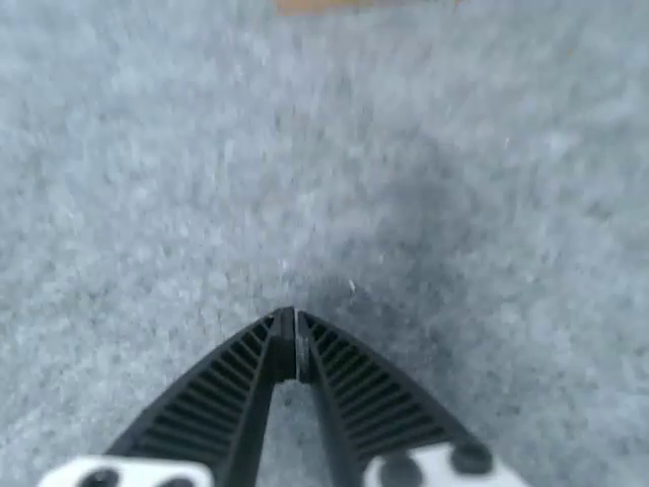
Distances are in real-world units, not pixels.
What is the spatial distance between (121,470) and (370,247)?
121mm

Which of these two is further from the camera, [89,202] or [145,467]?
[89,202]

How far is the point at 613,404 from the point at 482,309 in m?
0.05

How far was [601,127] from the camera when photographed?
0.20 m

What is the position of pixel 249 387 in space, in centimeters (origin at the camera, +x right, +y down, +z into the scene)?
(-1.5, 3.0, 9.5)

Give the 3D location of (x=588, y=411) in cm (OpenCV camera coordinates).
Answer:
(9.0, 5.6, 15.5)

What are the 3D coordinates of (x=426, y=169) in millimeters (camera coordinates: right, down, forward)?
(43, -31, 189)

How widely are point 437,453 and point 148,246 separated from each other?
0.445 feet

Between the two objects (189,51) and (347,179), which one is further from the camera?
(189,51)

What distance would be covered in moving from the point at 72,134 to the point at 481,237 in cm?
17.2

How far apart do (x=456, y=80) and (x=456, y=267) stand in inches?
3.50

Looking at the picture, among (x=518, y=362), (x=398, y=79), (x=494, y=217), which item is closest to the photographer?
(x=518, y=362)

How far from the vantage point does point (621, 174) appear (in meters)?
0.19

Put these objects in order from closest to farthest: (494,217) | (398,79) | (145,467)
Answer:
(145,467)
(494,217)
(398,79)

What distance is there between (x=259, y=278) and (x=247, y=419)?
0.284 ft

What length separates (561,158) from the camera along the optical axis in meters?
0.19

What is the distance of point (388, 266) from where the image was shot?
0.17m

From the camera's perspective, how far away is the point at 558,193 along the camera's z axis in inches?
7.30

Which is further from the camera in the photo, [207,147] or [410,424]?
[207,147]

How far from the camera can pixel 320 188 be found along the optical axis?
185 millimetres

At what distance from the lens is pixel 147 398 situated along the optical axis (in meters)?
0.15

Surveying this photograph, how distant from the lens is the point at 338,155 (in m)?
0.19

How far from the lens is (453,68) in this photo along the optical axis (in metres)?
0.21
